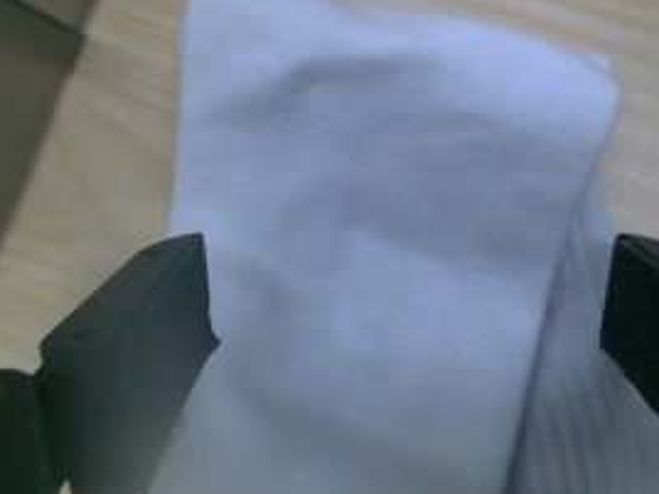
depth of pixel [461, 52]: 8 centimetres
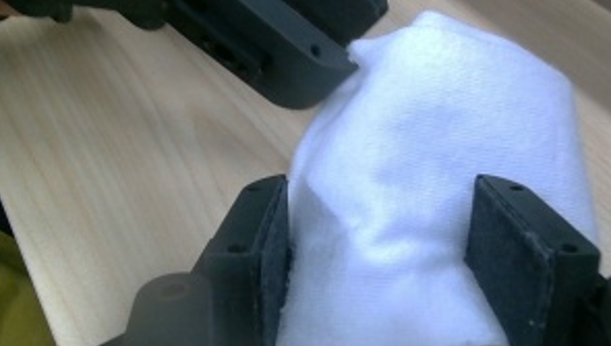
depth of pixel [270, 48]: 11 centimetres
